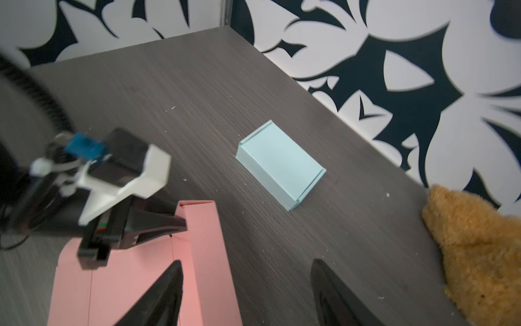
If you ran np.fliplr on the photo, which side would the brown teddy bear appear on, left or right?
Left

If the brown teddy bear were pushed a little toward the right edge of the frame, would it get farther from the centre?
Yes

